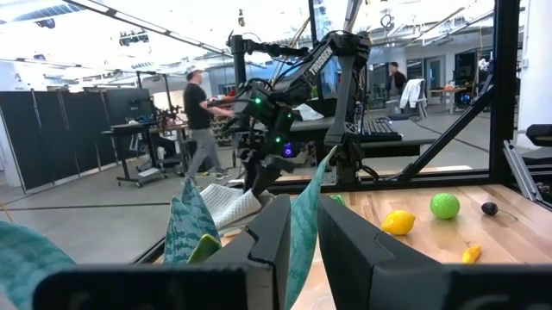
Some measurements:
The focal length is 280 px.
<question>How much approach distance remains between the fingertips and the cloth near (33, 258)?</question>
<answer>1.8 centimeters</answer>
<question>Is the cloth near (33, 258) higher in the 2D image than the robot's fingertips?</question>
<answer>no</answer>
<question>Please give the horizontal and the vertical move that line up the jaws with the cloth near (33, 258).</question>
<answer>left: 13.5 centimeters, then down: 4.1 centimeters</answer>
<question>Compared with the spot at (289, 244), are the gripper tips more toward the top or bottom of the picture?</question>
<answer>top</answer>
